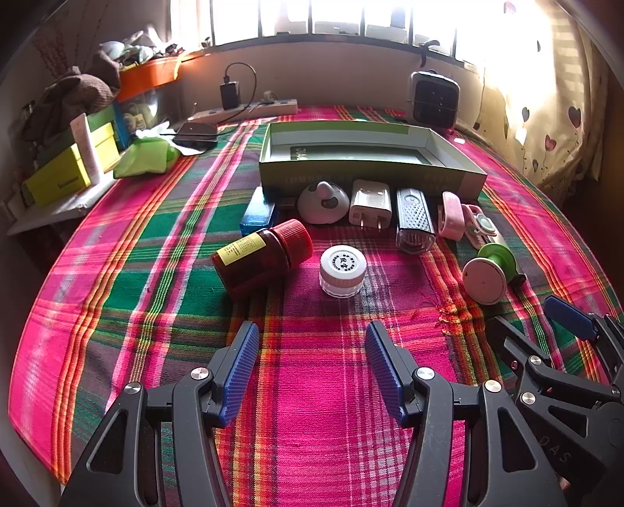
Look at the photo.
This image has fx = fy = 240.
Q: distance from pixel (374, 392) to pixel (132, 366)? In centimetres, please.
A: 13.8 centimeters
Q: If I drew a straight line from pixel (451, 206) to pixel (461, 88), how long would it be? In centimetres, please.
A: 65.3 centimeters
Q: Between pixel (148, 255) and pixel (347, 399), what's the distance? In centimetres, please.
A: 18.1 centimeters
Q: In this picture, how far from the camera is pixel (461, 88)? In centimetres, please.
A: 46.3 centimeters
Q: Find the distance between pixel (347, 399) and the camera. In centimetres, please.
A: 10.0 centimeters
Q: Hey, which is nearer the camera, pixel (458, 298) or pixel (148, 255)?
A: Pixel (458, 298)
Q: Quick one: depth of pixel (374, 392)? In centimetres, please.
A: 10.2 centimeters
Q: Has pixel (132, 366) got more than 5 centimeters of space between it and the camera?
A: Yes
